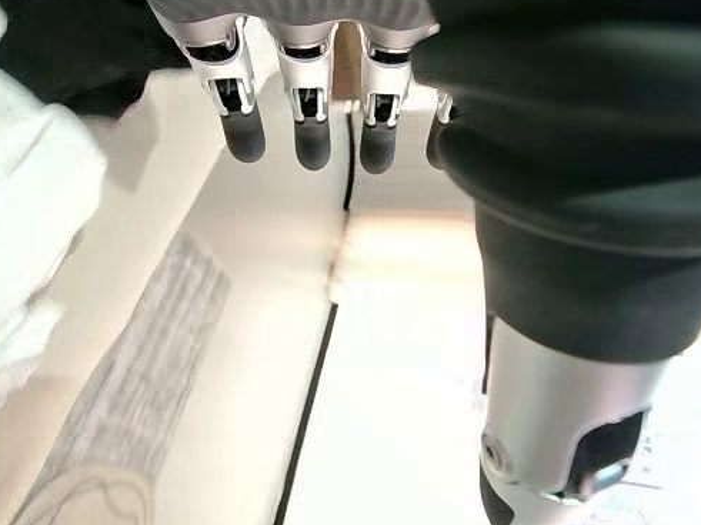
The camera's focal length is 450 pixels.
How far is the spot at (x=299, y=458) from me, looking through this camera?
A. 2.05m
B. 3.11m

A

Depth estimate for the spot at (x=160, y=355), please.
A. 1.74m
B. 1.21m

B

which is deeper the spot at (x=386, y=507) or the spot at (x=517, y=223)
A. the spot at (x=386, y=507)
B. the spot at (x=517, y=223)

A

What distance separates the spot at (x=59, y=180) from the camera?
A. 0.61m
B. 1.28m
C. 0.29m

C

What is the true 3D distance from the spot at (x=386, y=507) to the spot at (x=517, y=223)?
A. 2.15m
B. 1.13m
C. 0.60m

A

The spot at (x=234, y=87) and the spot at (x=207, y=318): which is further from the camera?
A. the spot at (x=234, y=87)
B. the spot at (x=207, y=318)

B

